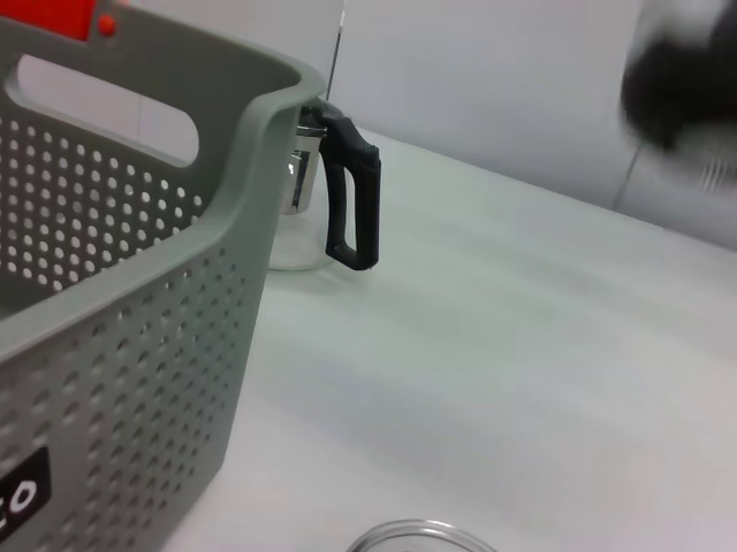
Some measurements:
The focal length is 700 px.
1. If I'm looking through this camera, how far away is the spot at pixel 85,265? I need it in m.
Maybe 0.370 m.
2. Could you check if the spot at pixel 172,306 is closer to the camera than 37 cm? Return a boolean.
true
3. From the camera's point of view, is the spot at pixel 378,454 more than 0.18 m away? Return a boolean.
true
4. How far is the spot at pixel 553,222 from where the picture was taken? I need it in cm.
Depth: 74.7 cm.
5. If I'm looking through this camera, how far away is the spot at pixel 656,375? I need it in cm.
About 51.4 cm from the camera.
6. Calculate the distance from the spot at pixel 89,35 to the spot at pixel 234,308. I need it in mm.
That's roughly 154 mm.
